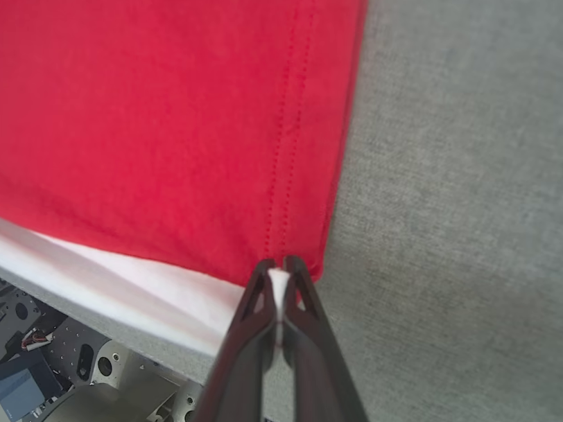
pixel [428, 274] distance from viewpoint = 11.3 cm
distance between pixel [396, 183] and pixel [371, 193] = 0.8 cm
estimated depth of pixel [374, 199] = 11.5 cm
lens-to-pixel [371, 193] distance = 11.4 cm
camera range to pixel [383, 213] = 11.5 cm
